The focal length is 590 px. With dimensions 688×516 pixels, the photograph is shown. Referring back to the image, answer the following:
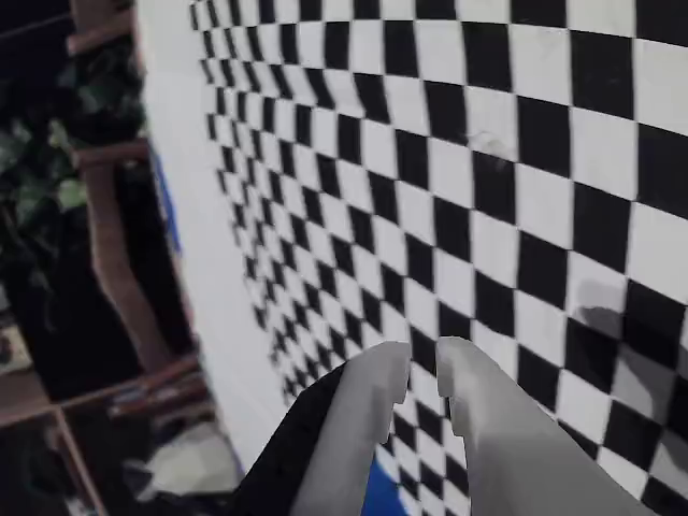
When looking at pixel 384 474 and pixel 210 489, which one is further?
pixel 210 489

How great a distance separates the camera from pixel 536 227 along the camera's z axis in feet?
0.541

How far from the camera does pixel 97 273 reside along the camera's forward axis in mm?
762

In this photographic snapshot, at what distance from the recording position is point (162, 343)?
0.785 meters

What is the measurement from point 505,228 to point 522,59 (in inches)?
2.08

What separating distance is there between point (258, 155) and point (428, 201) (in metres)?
0.150

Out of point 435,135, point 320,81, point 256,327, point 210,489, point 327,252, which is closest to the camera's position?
point 435,135

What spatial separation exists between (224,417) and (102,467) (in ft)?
2.480

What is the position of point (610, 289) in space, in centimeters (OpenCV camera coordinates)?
(6.0, 1.0, 14.8)

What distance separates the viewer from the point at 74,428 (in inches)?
45.72

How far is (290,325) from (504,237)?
0.218m

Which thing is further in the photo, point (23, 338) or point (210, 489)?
point (210, 489)

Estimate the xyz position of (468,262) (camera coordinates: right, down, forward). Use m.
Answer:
(0.027, 0.003, 0.197)

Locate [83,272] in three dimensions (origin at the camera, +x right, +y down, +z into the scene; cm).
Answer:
(-59.2, 3.6, 100.9)

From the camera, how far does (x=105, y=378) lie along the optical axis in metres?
1.161

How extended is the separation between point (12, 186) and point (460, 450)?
0.921 metres

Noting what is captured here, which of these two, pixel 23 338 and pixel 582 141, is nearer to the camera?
pixel 582 141

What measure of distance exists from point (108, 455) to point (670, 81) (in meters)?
1.417

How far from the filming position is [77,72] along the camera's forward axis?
855 millimetres

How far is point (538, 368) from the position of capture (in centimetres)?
18.2

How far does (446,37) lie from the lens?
0.553ft

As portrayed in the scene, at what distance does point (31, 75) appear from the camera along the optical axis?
32.35 inches

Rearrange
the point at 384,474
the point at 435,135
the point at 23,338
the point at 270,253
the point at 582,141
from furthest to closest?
the point at 23,338 → the point at 270,253 → the point at 384,474 → the point at 435,135 → the point at 582,141
